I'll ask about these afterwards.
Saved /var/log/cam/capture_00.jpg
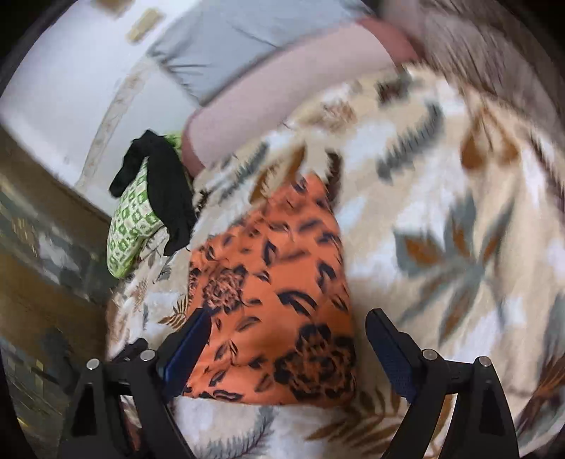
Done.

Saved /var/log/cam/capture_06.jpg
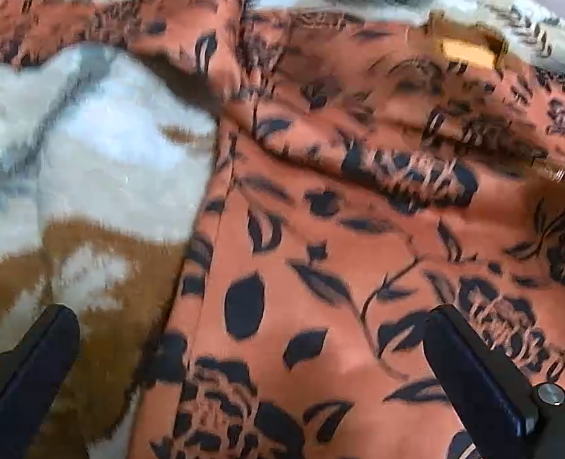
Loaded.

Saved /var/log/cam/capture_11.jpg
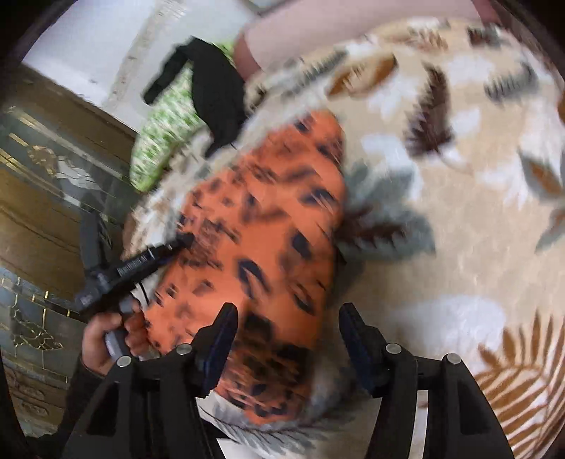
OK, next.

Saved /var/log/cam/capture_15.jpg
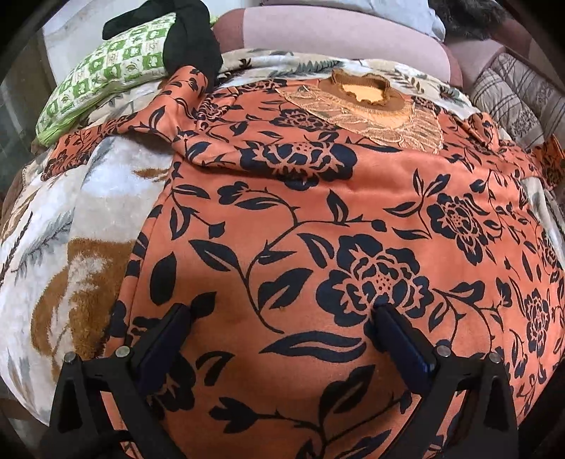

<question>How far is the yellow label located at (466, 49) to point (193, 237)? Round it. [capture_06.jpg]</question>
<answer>37 centimetres</answer>
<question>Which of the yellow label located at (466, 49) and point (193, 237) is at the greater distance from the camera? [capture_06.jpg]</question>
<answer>The yellow label located at (466, 49)</answer>
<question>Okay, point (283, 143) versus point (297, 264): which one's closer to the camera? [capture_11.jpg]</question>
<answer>Point (297, 264)</answer>
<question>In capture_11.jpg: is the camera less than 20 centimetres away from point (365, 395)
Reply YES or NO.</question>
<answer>YES</answer>
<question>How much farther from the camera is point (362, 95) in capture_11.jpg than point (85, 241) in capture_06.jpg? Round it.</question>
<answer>9 centimetres</answer>
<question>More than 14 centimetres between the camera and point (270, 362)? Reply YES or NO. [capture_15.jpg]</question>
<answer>NO</answer>
